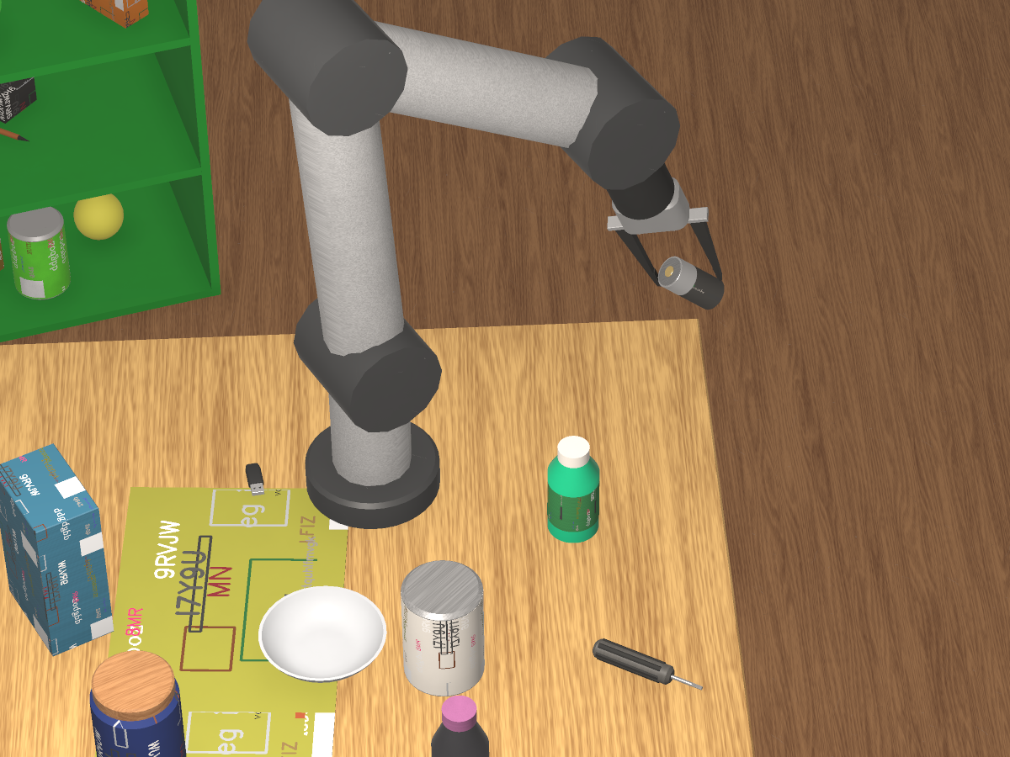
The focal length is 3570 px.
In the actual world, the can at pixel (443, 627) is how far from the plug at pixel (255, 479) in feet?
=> I get 1.1 feet.
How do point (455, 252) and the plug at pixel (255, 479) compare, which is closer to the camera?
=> It looks like the plug at pixel (255, 479) is nearer.
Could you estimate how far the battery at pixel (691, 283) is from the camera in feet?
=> 11.5 feet, roughly.
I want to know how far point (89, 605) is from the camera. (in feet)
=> Roughly 10.7 feet.
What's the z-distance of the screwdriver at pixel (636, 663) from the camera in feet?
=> The depth is 10.7 feet.
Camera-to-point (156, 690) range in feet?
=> Depth: 10.0 feet.
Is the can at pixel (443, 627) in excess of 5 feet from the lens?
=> yes
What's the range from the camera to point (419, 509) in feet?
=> It's about 11.2 feet away.
